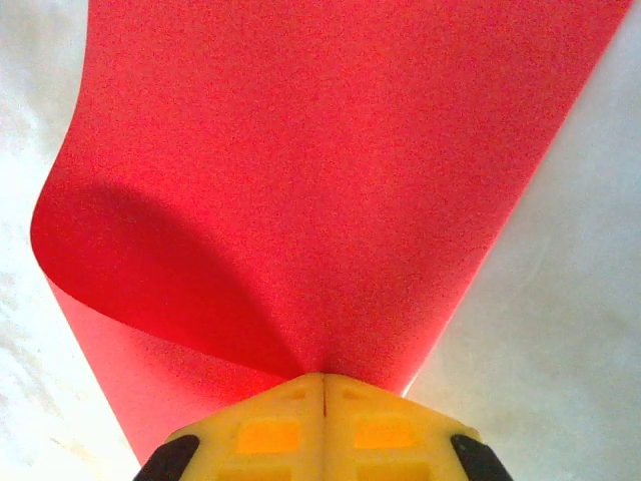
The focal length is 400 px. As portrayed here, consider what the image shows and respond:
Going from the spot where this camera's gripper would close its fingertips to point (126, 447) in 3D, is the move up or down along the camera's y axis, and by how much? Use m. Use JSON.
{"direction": "down", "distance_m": 0.033}

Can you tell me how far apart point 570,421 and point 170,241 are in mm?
95

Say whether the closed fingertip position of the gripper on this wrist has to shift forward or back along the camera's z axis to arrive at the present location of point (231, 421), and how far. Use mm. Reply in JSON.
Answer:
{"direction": "back", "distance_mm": 25}

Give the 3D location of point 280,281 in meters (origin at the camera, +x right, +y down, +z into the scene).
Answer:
(-0.009, 0.008, 0.090)

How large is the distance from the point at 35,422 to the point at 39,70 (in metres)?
0.127

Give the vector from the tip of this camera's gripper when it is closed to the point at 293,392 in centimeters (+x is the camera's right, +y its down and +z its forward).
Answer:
(-0.6, -0.5, -1.3)

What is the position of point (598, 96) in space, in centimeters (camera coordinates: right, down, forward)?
(4.2, -2.3, 5.9)

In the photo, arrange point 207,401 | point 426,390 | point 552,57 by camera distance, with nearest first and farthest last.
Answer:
point 552,57, point 426,390, point 207,401

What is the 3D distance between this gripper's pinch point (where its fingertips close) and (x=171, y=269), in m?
0.049

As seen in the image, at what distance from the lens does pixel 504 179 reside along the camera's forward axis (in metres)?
0.067

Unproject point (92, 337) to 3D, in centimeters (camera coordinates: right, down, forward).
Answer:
(-6.9, 2.8, 11.8)

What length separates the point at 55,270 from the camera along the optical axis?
115mm

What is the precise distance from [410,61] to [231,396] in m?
0.089

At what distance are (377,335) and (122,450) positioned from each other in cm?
10.5

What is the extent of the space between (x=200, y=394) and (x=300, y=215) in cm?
6.0

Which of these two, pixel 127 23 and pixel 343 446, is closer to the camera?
pixel 343 446

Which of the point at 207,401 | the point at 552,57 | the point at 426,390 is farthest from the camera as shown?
the point at 207,401

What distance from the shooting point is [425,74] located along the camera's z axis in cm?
6.8

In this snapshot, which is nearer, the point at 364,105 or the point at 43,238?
the point at 364,105

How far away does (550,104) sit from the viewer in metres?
0.062

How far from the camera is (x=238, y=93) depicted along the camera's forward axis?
8.1 centimetres

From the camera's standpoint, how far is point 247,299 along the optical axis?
0.308 ft

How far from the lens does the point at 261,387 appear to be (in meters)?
0.099

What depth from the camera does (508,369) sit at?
76mm

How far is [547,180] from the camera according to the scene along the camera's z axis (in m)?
0.065

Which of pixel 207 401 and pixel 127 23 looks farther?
pixel 207 401
